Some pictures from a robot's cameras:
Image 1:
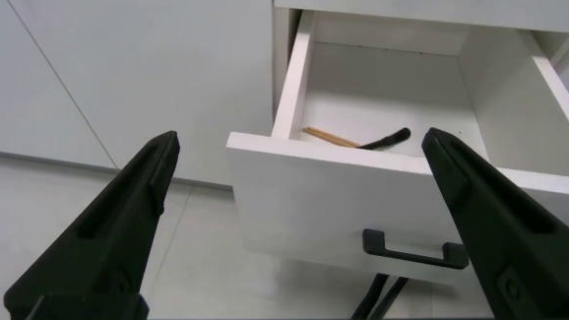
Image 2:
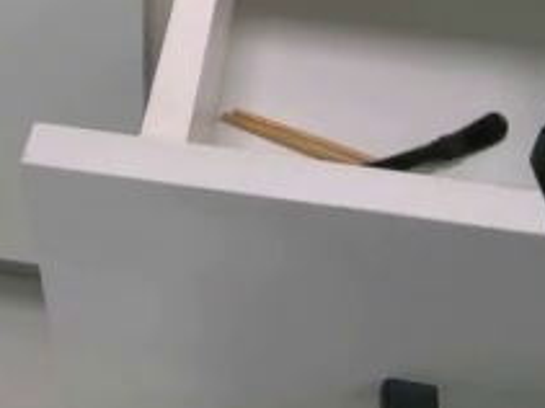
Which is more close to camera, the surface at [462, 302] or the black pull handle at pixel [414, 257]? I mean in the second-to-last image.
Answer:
black pull handle at pixel [414, 257]
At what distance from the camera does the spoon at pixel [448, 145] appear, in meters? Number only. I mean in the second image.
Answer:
0.499
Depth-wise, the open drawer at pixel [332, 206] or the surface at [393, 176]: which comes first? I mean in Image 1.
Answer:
surface at [393, 176]
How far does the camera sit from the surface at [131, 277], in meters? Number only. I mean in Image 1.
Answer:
0.086
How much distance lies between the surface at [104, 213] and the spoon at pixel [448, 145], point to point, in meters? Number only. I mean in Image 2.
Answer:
0.288
